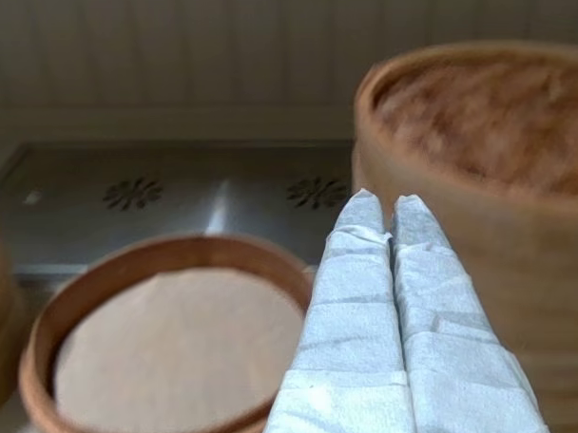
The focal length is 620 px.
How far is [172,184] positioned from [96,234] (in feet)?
0.426

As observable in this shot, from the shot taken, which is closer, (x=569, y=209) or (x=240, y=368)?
(x=569, y=209)

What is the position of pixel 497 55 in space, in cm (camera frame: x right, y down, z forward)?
(15.8, -12.2, 46.1)

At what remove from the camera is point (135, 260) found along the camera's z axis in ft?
2.053

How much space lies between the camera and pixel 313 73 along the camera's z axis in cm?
80.2

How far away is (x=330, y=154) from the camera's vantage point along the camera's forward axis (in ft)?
2.947

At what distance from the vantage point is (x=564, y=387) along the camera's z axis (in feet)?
1.214

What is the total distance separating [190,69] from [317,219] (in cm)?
25.3

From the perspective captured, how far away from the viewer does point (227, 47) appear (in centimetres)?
78.9

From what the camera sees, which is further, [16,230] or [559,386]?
[16,230]

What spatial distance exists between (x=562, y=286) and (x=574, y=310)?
0.063 ft

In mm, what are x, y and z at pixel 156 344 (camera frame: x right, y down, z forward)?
(-119, 116, 561)

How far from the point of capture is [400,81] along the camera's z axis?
0.457 meters

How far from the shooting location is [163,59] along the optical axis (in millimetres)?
806

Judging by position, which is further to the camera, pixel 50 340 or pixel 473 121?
pixel 50 340

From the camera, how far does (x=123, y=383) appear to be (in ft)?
1.731

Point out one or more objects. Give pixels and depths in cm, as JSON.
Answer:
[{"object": "lid", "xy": [563, 126], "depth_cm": 38.2}, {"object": "steamer", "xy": [165, 359], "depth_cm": 54.6}]

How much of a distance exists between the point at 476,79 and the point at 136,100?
528mm
